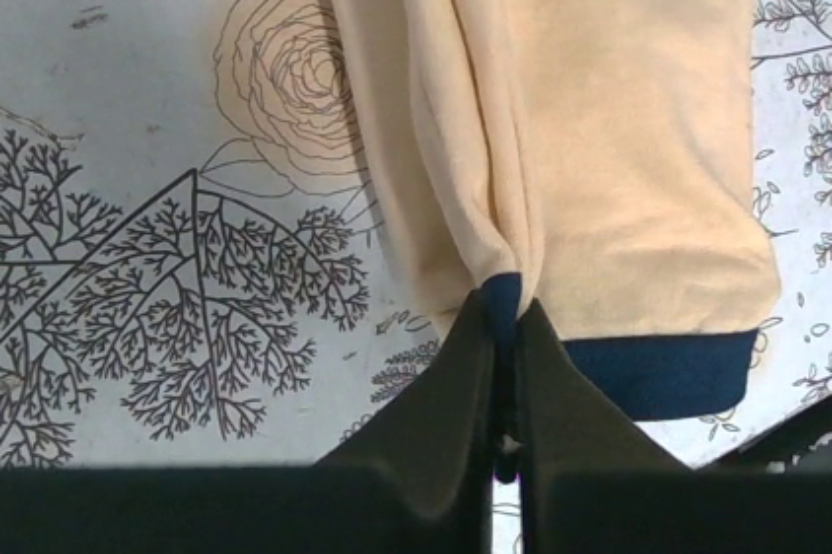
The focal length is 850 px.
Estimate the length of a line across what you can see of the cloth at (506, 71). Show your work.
True size ~ 7.5 cm
Endpoints: (351, 84), (748, 52)
Apparent size = sqrt((748 - 351)**2 + (84 - 52)**2) = 398 px
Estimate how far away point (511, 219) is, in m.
0.14
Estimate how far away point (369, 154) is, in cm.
15.3
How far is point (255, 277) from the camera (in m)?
0.15
